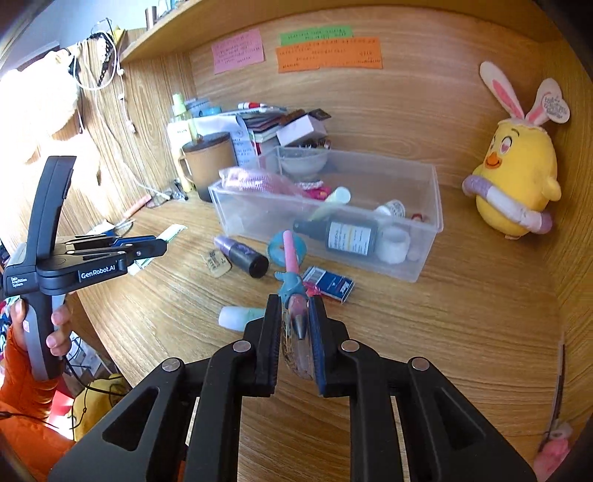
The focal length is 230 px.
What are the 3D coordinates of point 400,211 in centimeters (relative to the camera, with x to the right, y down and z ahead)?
(13.6, -4.4, 26.2)

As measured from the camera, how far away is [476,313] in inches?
6.51

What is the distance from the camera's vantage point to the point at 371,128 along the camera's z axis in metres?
0.37

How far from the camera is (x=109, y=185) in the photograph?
0.36 metres

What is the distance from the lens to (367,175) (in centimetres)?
31.6

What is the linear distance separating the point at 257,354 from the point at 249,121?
0.39 metres

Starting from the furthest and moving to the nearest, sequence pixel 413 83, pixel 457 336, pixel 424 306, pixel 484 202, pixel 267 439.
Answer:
1. pixel 413 83
2. pixel 484 202
3. pixel 424 306
4. pixel 457 336
5. pixel 267 439

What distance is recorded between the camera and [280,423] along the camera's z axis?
0.421ft

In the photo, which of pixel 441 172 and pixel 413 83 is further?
pixel 441 172

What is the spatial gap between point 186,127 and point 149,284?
294mm

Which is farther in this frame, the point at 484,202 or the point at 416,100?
the point at 416,100

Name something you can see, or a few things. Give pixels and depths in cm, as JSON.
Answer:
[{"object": "bin", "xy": [334, 208], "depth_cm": 19.9}, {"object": "pink pen", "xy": [291, 256], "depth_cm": 16.4}]

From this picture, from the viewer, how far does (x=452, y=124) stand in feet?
0.93

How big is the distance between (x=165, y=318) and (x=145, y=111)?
1.520ft

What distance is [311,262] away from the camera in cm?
25.3

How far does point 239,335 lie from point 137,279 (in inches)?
7.31

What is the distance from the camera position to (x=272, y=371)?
0.219ft

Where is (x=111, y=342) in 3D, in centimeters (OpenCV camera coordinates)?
(-20.9, 11.1, 18.5)
